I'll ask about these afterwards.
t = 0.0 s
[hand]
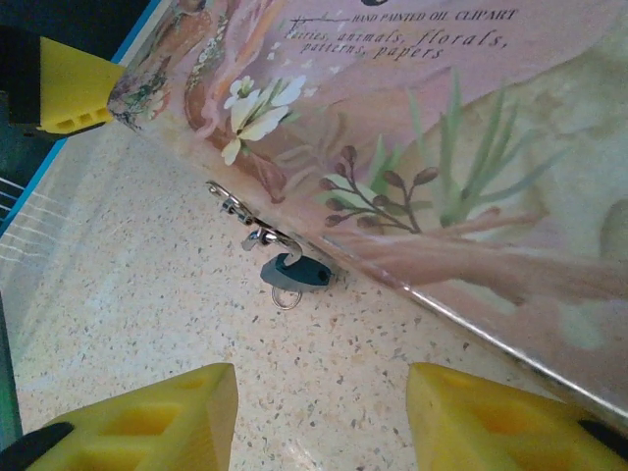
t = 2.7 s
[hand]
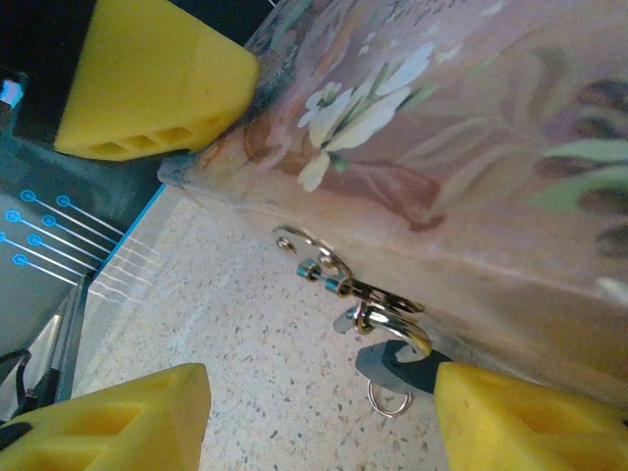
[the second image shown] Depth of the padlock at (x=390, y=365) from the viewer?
10.6 cm.
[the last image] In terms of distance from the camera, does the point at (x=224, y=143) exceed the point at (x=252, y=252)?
No.
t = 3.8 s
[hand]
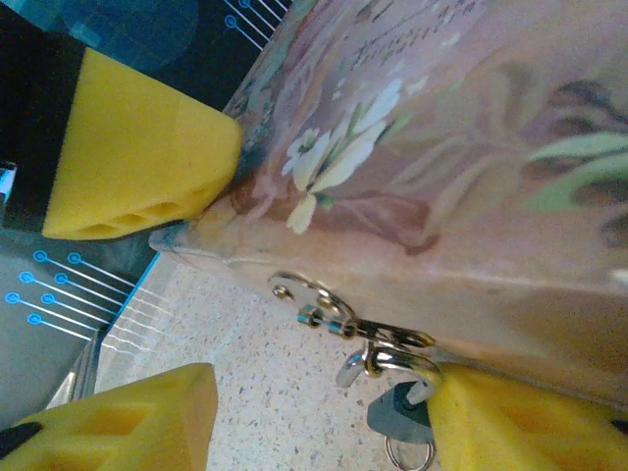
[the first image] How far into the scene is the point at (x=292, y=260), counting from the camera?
15.9 cm.
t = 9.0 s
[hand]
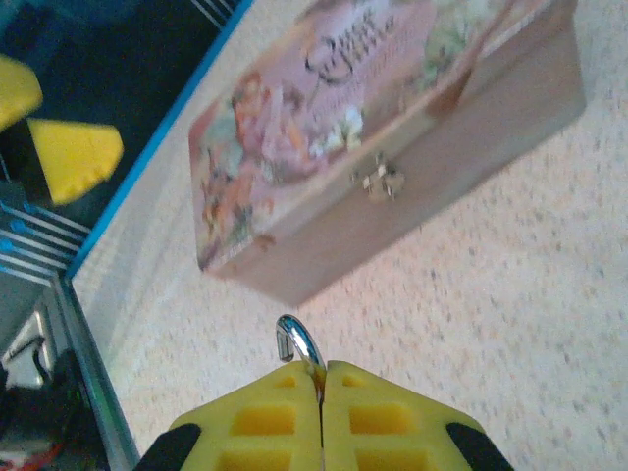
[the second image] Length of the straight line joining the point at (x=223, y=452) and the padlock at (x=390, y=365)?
11.2 cm.
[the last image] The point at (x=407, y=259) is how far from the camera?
25.4 cm.
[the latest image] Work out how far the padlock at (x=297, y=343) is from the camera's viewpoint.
9.2 cm.
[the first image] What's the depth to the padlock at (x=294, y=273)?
15.8 cm.
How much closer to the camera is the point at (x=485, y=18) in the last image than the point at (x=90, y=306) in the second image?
30.2 cm.
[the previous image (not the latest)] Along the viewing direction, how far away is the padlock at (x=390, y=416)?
9.7 cm.
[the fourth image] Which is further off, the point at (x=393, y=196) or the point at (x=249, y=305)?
The point at (x=249, y=305).
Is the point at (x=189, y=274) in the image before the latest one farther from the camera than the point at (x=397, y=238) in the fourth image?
Yes.
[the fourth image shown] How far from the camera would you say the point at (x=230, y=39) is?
62.2 cm.
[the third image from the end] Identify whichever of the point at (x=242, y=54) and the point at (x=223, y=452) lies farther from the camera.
The point at (x=223, y=452).
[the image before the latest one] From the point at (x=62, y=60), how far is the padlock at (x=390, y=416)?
13.7 cm.
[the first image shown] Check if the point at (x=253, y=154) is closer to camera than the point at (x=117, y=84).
Yes.
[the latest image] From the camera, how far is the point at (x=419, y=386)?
21.5 cm.
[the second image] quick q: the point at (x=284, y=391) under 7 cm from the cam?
No.
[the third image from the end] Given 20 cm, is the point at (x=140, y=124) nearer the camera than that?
Yes.
